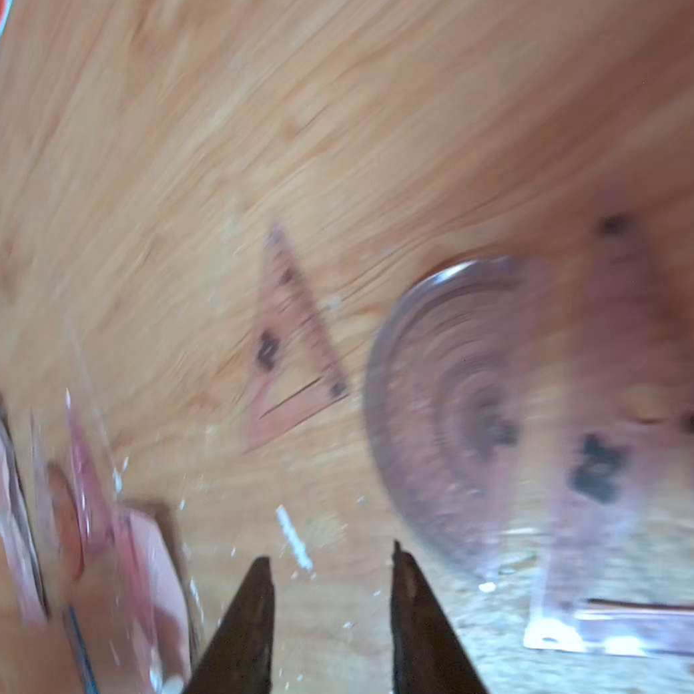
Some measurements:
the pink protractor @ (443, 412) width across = 5.7 cm
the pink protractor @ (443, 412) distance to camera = 15.3 cm
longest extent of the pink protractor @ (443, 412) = 9.5 cm
